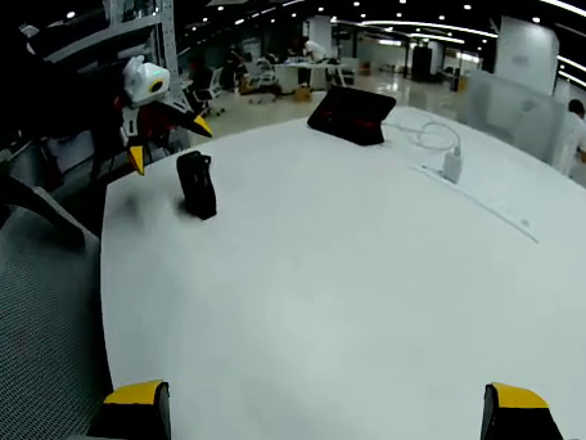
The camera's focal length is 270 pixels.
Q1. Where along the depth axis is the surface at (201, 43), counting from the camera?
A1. The estimated depth of the surface at (201, 43) from the camera is 428.3 cm.

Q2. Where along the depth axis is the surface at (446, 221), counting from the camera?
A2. The estimated depth of the surface at (446, 221) from the camera is 34.4 cm.

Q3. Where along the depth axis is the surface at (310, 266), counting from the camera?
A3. The estimated depth of the surface at (310, 266) from the camera is 29.4 cm.

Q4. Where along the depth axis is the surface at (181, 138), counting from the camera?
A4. The estimated depth of the surface at (181, 138) from the camera is 117.1 cm.

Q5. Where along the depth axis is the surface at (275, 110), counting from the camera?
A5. The estimated depth of the surface at (275, 110) from the camera is 365.9 cm.

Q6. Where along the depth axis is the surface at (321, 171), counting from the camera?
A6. The estimated depth of the surface at (321, 171) from the camera is 47.3 cm.

